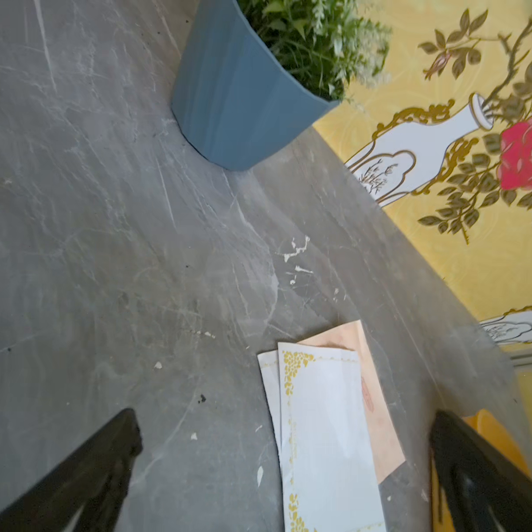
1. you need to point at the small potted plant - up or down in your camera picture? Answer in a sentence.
It has to go up to point at the small potted plant.
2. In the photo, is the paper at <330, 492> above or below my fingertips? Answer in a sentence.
In the photo, the paper at <330, 492> is below the fingertips.
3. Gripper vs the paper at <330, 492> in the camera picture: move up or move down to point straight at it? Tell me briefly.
Needs to go down.
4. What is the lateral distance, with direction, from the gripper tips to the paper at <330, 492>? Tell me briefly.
Just about 0.040m right.
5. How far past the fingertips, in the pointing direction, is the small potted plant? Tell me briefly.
Estimated 0.176m.
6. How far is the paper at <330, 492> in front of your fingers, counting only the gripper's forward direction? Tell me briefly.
Around 0.072m forward.
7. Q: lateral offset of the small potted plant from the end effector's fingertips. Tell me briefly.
Estimate: 0.003m left.
